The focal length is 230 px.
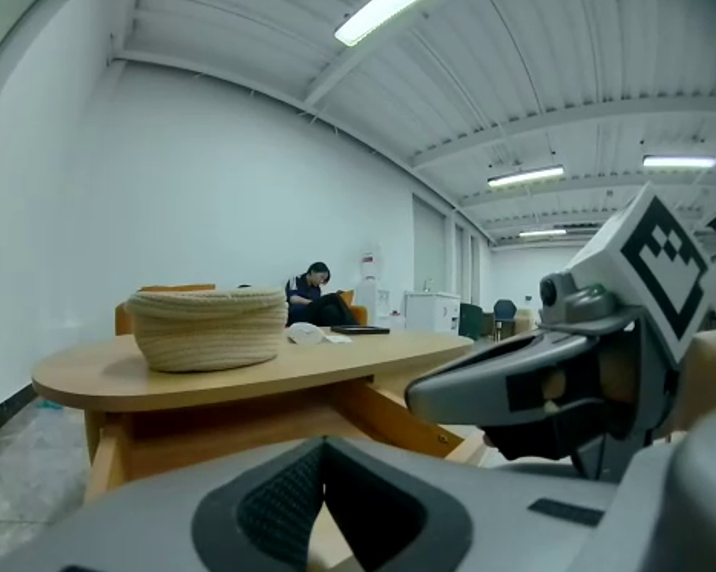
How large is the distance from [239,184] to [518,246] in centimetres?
659.4

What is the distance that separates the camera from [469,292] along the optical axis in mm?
5453

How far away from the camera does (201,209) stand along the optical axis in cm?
159.2

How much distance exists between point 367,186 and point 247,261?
1940 millimetres

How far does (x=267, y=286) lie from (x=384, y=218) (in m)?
1.952

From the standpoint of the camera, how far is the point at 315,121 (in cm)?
251.8

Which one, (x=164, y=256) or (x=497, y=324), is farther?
(x=497, y=324)

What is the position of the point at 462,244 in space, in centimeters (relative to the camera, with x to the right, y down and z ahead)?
(252.1, -103.1, 555.5)

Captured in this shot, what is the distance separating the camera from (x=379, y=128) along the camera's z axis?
2.906 m

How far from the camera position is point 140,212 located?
125.0cm

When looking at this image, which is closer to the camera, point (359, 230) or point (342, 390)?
point (342, 390)

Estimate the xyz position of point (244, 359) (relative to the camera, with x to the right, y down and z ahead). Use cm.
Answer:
(-13.4, 8.6, 24.3)

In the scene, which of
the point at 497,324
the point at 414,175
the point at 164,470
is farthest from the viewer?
the point at 497,324

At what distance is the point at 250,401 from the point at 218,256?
66.54 inches

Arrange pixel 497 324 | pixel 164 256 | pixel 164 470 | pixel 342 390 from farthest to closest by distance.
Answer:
pixel 497 324
pixel 164 256
pixel 342 390
pixel 164 470

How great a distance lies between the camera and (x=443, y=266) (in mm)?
4680

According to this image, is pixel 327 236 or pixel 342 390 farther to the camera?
pixel 327 236

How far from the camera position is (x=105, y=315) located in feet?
3.329

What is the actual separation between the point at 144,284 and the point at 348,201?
2276 millimetres

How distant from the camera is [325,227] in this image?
2477 mm

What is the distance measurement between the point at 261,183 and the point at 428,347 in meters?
2.139

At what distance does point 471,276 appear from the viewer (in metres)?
5.737

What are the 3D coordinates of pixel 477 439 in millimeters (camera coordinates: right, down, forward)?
(129, 150, 198)
